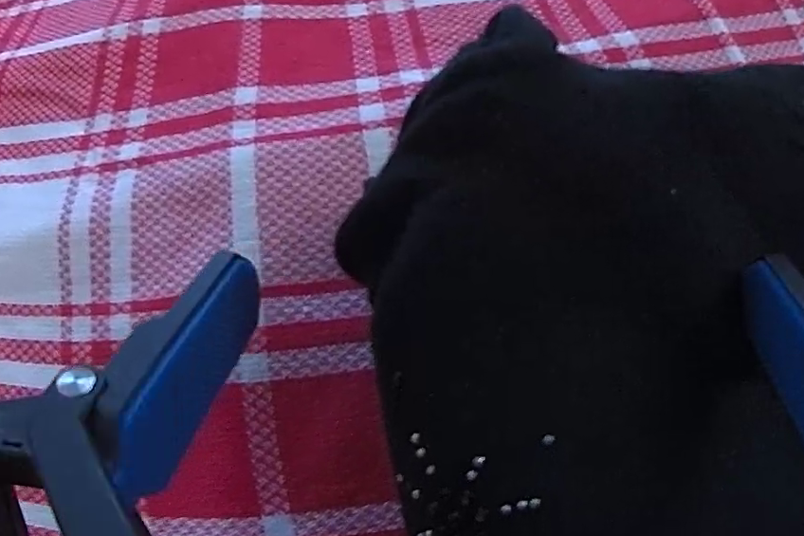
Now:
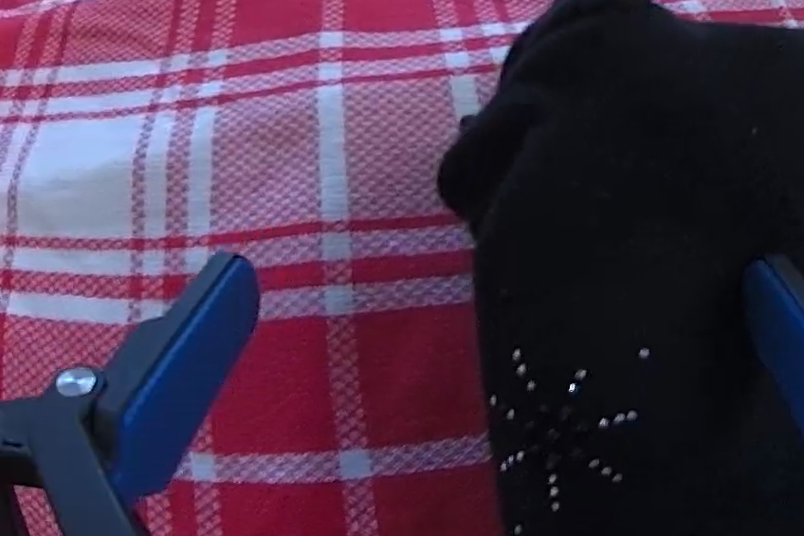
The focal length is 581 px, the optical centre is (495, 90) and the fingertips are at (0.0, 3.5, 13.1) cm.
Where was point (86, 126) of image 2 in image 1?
[17, 190]
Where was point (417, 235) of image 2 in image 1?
[331, 300]
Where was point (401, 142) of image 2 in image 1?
[313, 203]
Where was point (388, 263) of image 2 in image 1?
[302, 329]
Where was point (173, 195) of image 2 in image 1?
[96, 262]
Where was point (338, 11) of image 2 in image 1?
[254, 64]
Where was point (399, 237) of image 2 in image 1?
[312, 302]
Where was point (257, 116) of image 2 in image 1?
[173, 179]
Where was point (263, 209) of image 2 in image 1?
[179, 275]
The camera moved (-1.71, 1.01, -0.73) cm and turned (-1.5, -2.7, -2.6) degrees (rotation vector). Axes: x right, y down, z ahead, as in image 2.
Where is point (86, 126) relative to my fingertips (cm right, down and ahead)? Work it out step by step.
Same point in image 1: (17, 190)
Lens distortion: too large to triangulate
Depth by eye ≈ 15.0 cm
Right of the camera ≈ -12.9 cm
Down from the camera ≈ 1.1 cm
Offset = (right, down, depth) − fingertips = (-12.9, 1.1, 15.0) − (0.0, 3.5, 13.1) = (-12.9, -2.4, 1.9) cm
Between the fingers? no
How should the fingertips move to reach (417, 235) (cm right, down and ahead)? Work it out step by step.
Same point in image 1: (331, 300)
Lens distortion: too large to triangulate
Depth by eye ≈ 14.5 cm
Right of the camera = (x − centre x) × depth / focal length = (417 − 495) × 14.5 / 581 = -1.9 cm
Down from the camera = (y − centre y) × depth / focal length = (235 − 90) × 14.5 / 581 = 3.6 cm
Offset = (right, down, depth) − fingertips = (-1.9, 3.6, 14.5) − (0.0, 3.5, 13.1) = (-1.9, 0.1, 1.4) cm
Between the fingers? maybe
